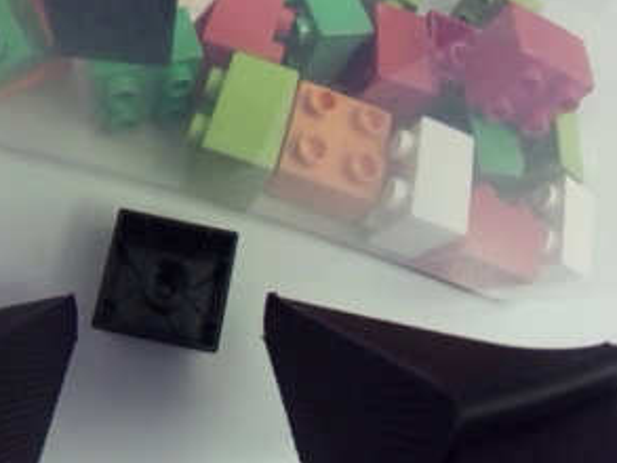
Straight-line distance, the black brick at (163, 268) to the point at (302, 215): 4.3cm.
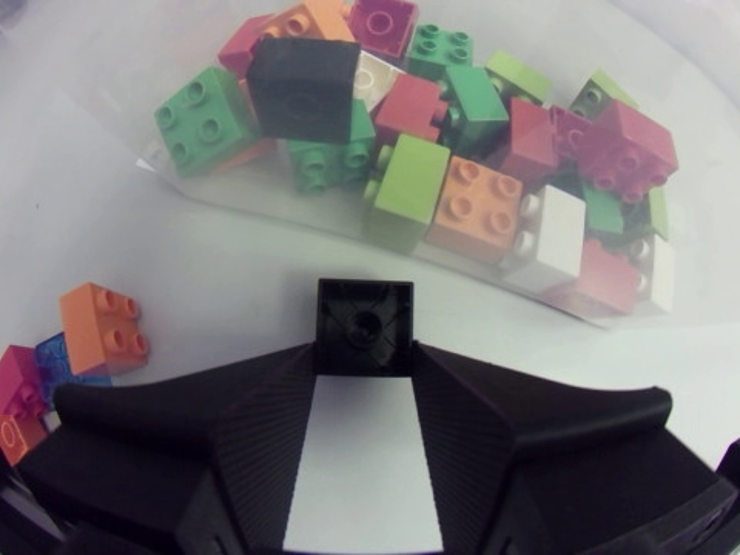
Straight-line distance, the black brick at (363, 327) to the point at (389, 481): 6.8cm.
